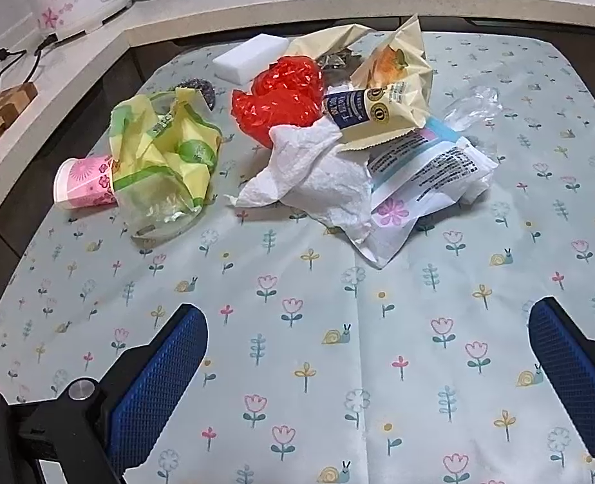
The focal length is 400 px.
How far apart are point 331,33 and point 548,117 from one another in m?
0.27

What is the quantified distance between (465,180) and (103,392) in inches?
10.71

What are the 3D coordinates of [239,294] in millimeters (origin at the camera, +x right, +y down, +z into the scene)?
(-47, 42, 311)

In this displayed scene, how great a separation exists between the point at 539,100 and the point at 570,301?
26.9 centimetres

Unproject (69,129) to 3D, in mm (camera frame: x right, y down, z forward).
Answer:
(-364, -158, 529)

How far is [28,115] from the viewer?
0.47m

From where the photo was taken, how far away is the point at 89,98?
1.849 ft

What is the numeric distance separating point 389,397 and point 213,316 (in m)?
0.14

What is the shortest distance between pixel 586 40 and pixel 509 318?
0.56 m

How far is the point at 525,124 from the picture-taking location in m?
0.36

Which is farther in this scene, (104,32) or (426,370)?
(104,32)

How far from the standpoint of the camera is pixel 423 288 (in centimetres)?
27.9

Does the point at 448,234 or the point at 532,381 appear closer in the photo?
the point at 532,381

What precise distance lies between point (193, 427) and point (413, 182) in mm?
241

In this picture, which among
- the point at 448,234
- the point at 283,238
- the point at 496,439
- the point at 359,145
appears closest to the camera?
the point at 496,439

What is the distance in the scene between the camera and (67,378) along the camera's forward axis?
0.29 m

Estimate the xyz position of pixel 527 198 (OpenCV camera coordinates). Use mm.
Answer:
(198, -33, 301)

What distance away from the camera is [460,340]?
0.25 meters

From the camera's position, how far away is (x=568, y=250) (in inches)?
10.34

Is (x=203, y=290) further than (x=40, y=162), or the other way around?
(x=40, y=162)

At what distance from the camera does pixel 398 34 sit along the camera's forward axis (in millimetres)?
277

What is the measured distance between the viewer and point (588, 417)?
65 millimetres

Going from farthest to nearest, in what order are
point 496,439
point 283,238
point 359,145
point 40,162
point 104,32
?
point 104,32 > point 40,162 > point 283,238 > point 359,145 > point 496,439
